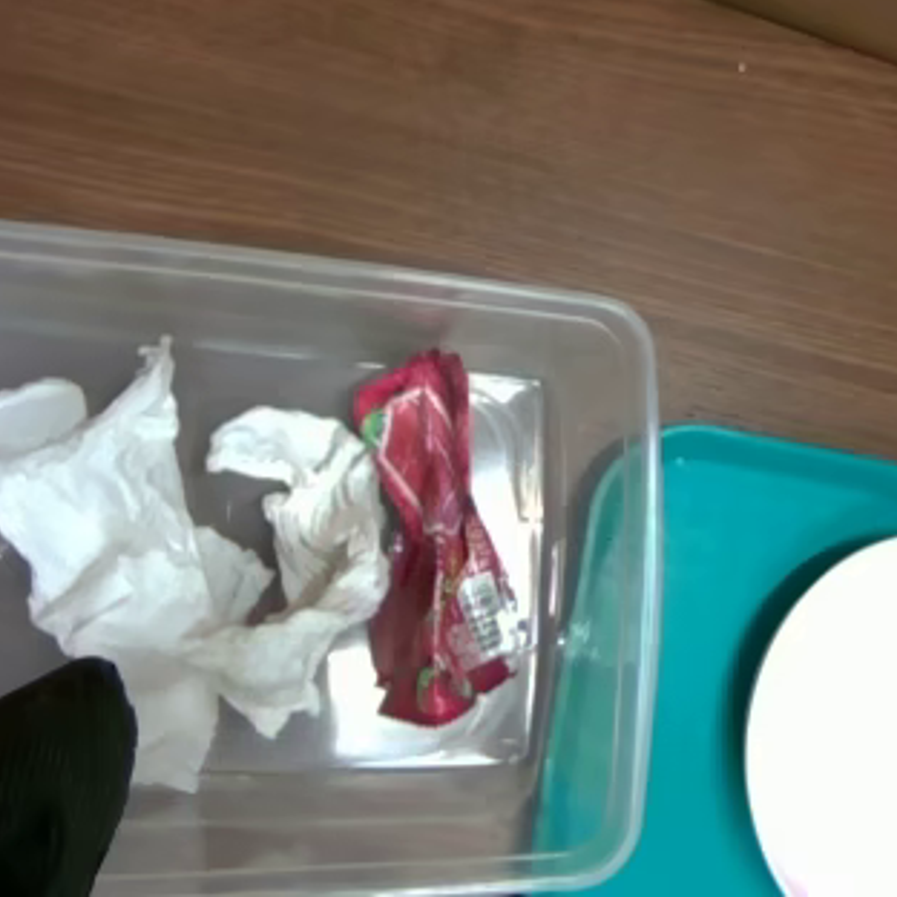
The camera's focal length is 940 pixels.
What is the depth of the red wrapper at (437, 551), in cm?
34.3
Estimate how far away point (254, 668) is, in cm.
32.1
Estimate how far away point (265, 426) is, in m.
0.349
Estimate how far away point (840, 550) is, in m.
0.437
